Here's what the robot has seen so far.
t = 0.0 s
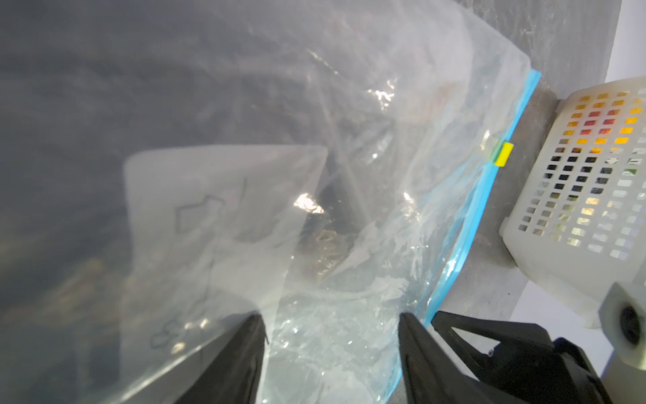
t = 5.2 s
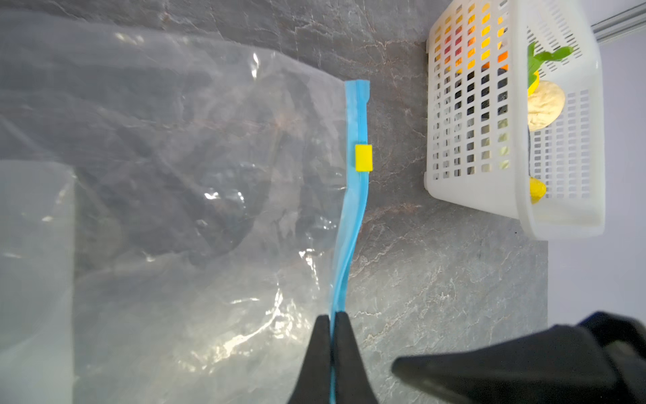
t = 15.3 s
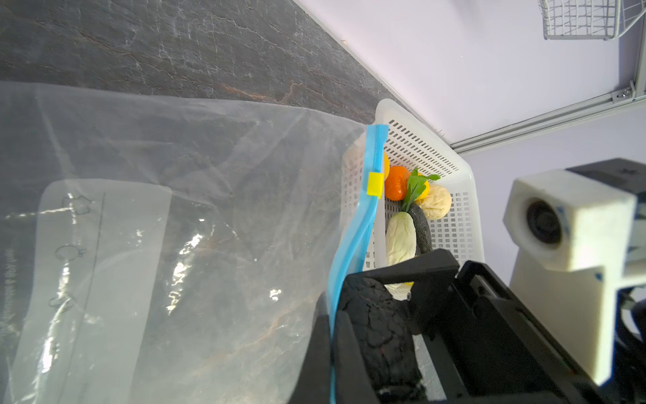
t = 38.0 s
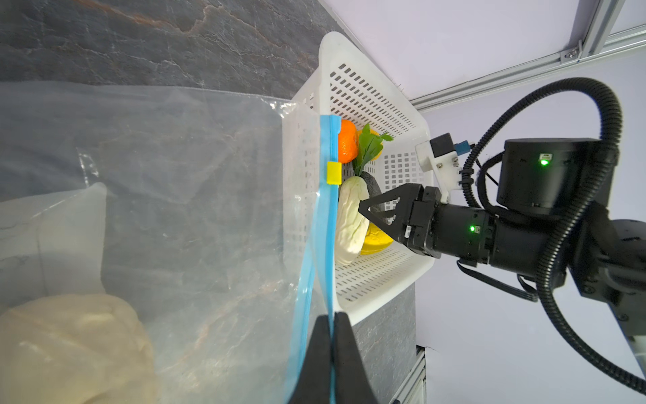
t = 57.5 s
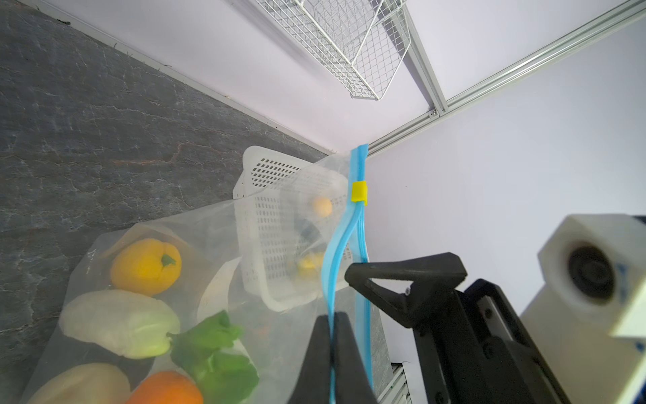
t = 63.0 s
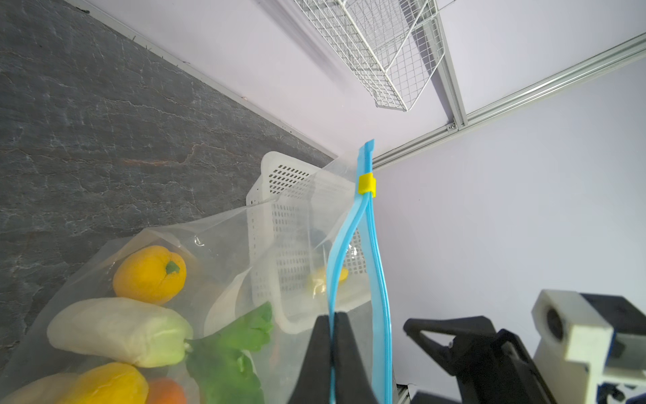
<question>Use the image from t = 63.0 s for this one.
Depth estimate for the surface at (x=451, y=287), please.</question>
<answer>Close to 28.2 inches.</answer>
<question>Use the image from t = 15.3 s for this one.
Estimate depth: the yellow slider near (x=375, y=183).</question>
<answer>4.8 inches or so.</answer>
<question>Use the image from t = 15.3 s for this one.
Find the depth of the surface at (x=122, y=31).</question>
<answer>Approximately 8.1 inches.</answer>
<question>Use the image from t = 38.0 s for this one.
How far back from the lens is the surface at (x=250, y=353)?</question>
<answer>The surface at (x=250, y=353) sits about 9.7 inches away.</answer>
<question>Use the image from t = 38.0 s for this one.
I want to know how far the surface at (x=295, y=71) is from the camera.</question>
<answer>Roughly 12.7 inches from the viewpoint.</answer>
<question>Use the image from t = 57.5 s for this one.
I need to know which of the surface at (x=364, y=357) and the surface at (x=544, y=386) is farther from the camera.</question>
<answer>The surface at (x=364, y=357) sits farther back.</answer>
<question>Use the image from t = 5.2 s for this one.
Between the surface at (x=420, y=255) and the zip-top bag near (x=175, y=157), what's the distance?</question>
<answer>9.9 inches</answer>
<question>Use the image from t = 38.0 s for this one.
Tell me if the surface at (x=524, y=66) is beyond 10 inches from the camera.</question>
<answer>Yes</answer>
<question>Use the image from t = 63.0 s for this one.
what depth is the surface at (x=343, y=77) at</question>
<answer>It's about 21.1 inches away.</answer>
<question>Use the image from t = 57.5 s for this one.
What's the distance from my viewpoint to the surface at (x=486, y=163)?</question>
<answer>Its depth is about 27.8 inches.</answer>
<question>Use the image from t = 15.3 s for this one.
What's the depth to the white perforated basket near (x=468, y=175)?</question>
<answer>About 19.2 inches from the camera.</answer>
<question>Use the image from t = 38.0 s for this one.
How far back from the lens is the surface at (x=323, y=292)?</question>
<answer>Close to 3.8 inches.</answer>
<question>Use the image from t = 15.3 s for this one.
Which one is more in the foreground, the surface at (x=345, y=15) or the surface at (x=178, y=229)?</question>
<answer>The surface at (x=178, y=229) is the nearer one.</answer>
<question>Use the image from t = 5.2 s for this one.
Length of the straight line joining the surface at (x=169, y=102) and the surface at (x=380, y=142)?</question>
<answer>It comes to 7.0 inches.</answer>
